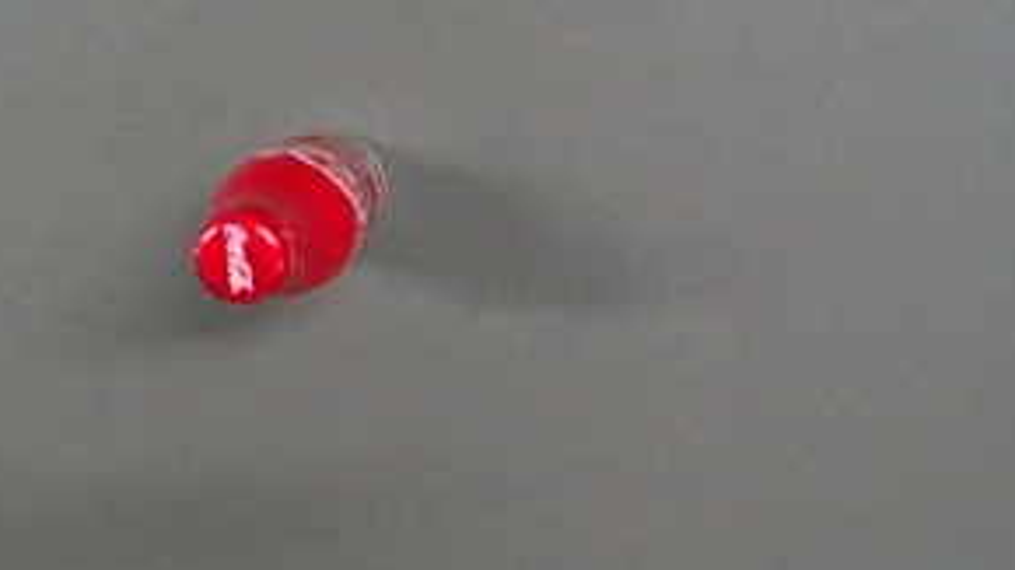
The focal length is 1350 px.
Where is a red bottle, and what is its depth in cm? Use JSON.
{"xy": [288, 218], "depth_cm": 42.3}
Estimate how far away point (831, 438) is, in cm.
60.9
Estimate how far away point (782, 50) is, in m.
0.576
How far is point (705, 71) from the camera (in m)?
0.578
